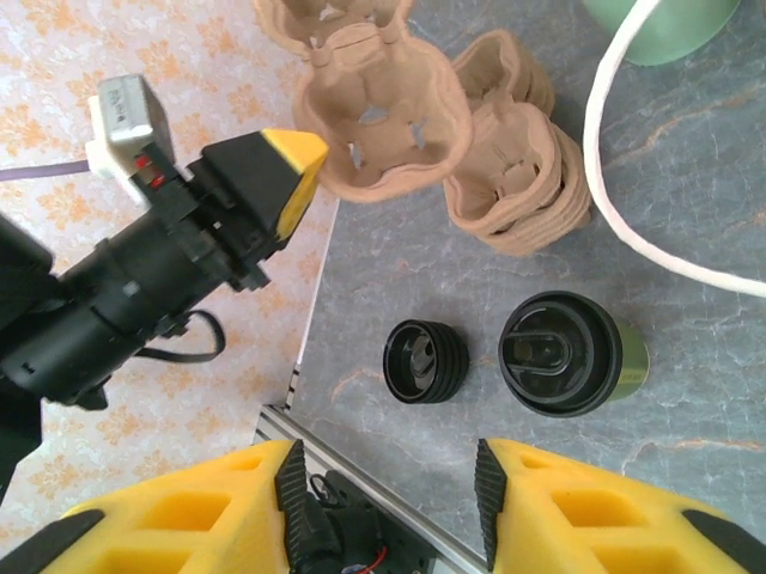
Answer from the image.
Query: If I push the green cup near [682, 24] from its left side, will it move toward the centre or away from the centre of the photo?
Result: away from the centre
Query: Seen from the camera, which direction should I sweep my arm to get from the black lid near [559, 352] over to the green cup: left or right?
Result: right
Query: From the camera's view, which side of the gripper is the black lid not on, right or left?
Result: left
